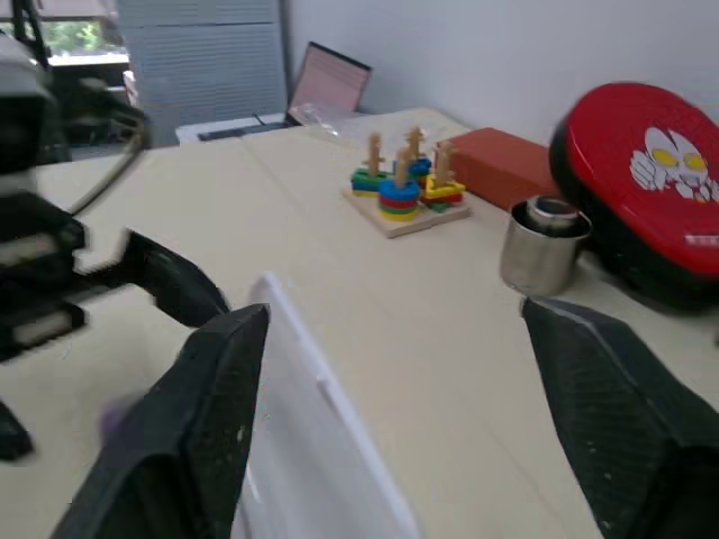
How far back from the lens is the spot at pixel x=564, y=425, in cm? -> 8.4 centimeters
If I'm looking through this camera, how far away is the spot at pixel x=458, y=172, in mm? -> 627 millimeters
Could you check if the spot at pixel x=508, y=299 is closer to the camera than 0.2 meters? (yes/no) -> no
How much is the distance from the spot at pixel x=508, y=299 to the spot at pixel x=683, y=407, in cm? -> 39.2 centimeters
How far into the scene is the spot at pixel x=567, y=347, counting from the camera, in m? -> 0.081 meters
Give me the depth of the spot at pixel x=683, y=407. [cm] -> 6.0 centimeters
